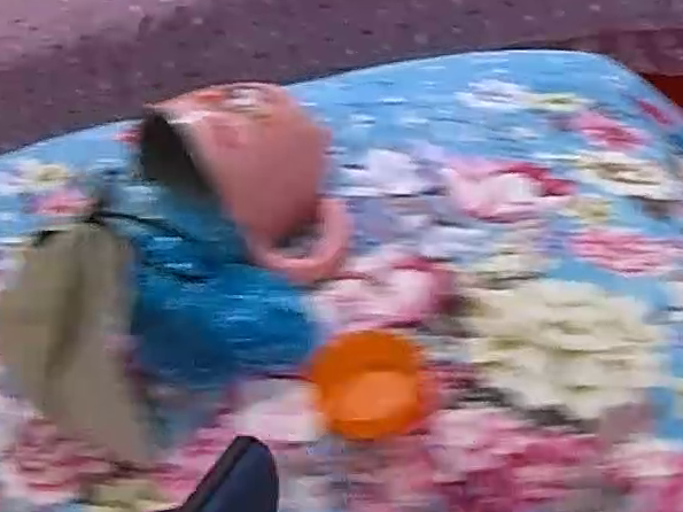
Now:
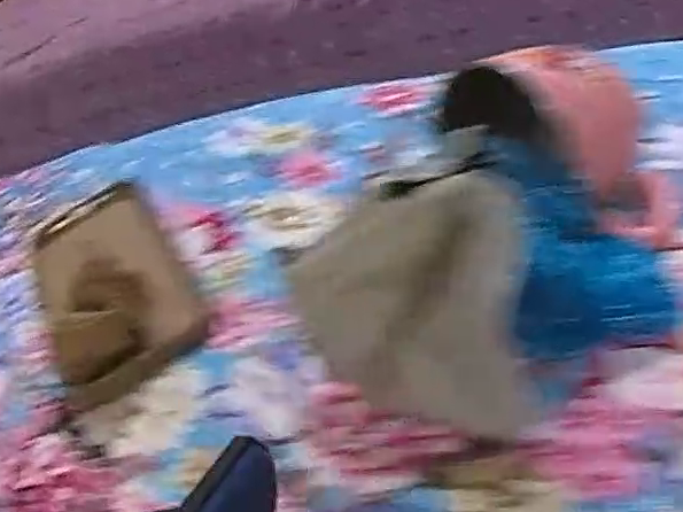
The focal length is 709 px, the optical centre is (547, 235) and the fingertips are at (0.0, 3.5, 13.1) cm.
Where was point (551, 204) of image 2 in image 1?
[188, 245]
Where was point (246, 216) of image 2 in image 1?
[7, 253]
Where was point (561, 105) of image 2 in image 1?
[210, 146]
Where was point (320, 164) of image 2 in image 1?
[69, 203]
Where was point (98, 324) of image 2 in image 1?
out of view
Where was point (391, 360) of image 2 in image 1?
[52, 390]
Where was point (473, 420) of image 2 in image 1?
[114, 445]
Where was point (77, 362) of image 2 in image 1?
out of view
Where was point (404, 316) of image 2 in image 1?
[54, 351]
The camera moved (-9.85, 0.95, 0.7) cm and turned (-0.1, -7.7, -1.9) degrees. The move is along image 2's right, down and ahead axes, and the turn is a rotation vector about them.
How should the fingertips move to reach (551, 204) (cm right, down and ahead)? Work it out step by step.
Same point in image 1: (188, 245)
Lens distortion: too large to triangulate
Depth by eye ≈ 24.9 cm
Right of the camera = (x - centre x) * depth / focal length = (551 - 547) * 24.9 / 709 = 0.1 cm
Down from the camera = (y - centre y) * depth / focal length = (204 - 235) * 24.9 / 709 = -1.1 cm
From the fingertips = (right, down, depth) - fingertips = (0.1, -1.1, 24.9) - (0.0, 3.5, 13.1) = (0.1, -4.6, 11.8) cm
Would the fingertips close on that exact spot? no
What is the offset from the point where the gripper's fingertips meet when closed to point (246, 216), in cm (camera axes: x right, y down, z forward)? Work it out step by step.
Same point in image 1: (7, 253)
Lens distortion: too large to triangulate
Depth by eye ≈ 32.4 cm
Right of the camera ≈ -14.7 cm
Down from the camera ≈ -0.9 cm
From the fingertips = (right, down, depth) - fingertips = (-14.7, -0.9, 32.4) - (0.0, 3.5, 13.1) = (-14.7, -4.4, 19.3) cm
Would the fingertips close on that exact spot? no
